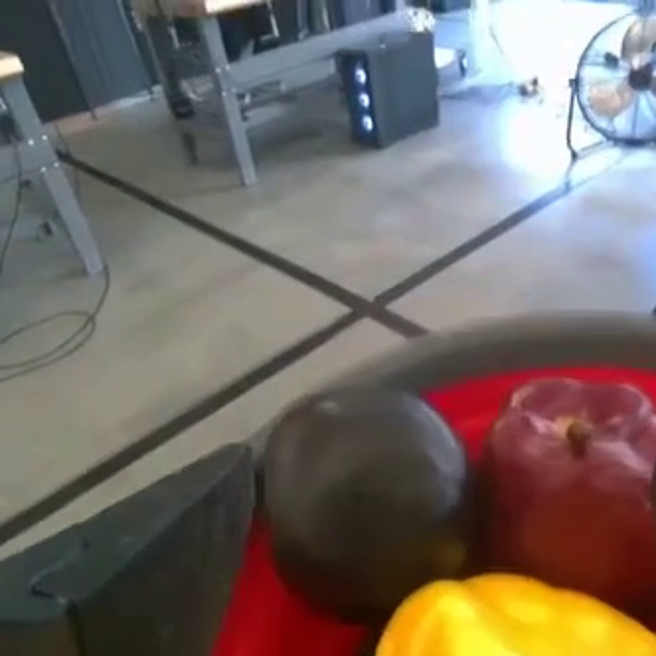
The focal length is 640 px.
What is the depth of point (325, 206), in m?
2.994
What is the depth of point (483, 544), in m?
0.156
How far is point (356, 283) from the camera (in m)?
2.404
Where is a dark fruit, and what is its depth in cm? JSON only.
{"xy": [364, 494], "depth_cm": 14.0}
